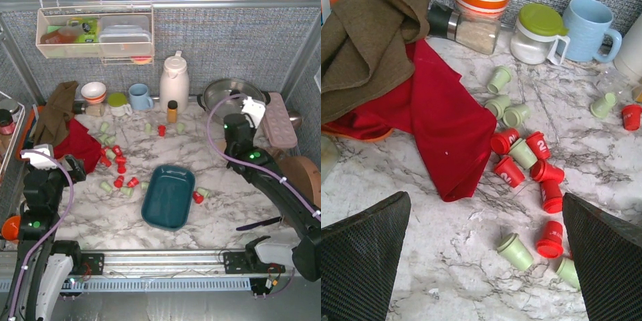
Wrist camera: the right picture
1. After going 2in forward, am I still short of the red capsule at (550, 240)? Yes or no?
yes
2. Compared with the jaws, is the green capsule at (516, 252) on the left or the right? Tell me briefly.
Should be right.
3. Forward gap along the tool axis between gripper tips and the green capsule at (516, 252)? Answer in a sentence.
That'd be 1.9in.
4. How far apart sideways are the gripper tips and the red capsule at (550, 240), and in what direction? Tell me briefly.
Roughly 3.4in to the right.
